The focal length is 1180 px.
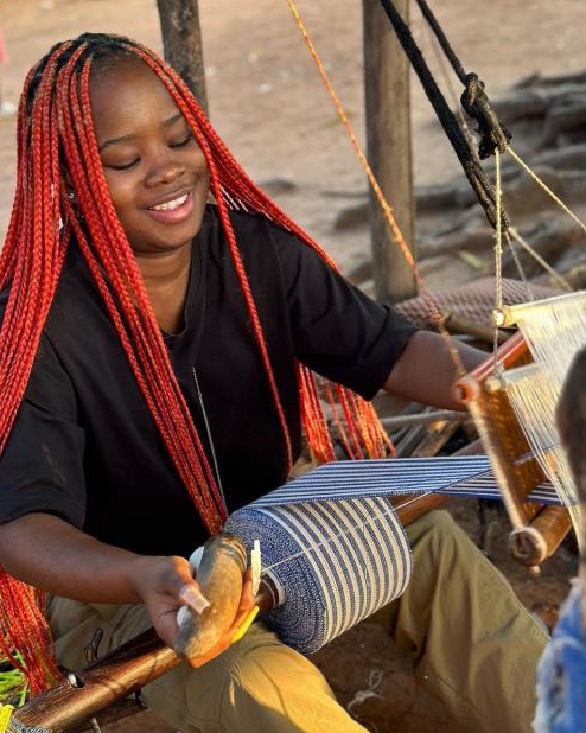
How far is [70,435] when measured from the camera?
7.05ft

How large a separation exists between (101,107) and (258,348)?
606mm

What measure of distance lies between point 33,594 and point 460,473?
85 centimetres

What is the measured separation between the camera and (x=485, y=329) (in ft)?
12.4

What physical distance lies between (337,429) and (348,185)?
16.1ft

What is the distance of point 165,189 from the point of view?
7.27ft

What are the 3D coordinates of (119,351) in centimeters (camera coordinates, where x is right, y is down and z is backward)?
(-34, -3, -229)

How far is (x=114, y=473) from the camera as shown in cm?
232

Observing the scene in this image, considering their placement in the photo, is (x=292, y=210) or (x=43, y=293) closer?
(x=43, y=293)

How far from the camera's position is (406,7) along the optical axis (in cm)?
420

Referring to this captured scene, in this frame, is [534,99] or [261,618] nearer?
[261,618]

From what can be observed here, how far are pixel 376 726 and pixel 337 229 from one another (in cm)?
465

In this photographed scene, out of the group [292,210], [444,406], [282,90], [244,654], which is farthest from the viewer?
[282,90]

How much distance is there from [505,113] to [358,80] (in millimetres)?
2140

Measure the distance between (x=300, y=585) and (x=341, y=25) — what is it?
10996 mm

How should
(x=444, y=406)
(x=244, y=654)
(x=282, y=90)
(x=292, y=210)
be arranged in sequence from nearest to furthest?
(x=244, y=654) → (x=444, y=406) → (x=292, y=210) → (x=282, y=90)

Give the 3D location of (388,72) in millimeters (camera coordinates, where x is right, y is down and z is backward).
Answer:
(350, -1076, -4330)

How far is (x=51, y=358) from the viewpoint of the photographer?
2194mm

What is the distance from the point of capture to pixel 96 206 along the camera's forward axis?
7.27ft

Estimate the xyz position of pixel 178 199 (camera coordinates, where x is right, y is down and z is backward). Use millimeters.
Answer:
(-217, -316, -2242)

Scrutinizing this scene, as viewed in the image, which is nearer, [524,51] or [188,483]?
[188,483]

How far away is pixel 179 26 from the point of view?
3.57m

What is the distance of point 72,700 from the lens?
6.51ft
